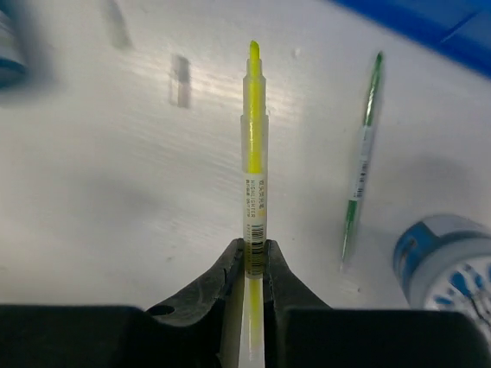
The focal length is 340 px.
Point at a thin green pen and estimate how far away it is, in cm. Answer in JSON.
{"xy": [365, 142], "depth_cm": 22.0}
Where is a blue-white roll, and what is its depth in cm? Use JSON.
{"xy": [453, 265], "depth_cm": 16.2}
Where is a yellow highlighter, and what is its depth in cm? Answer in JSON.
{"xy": [253, 118], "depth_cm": 11.8}
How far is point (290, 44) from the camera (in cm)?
21.6
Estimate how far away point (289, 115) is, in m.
0.226
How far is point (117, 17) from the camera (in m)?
0.231
